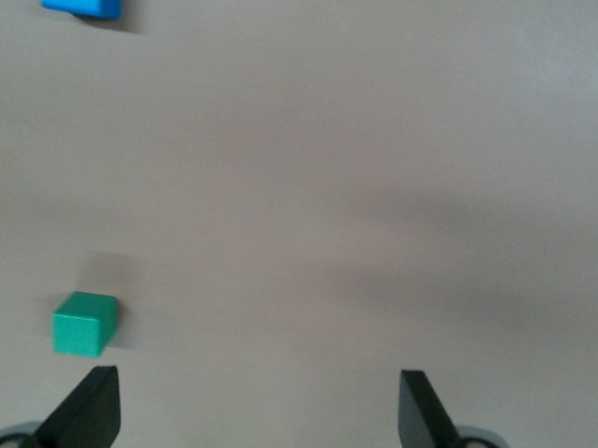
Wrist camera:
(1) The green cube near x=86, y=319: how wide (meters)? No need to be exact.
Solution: 0.06
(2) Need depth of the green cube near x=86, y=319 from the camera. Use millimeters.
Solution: 488
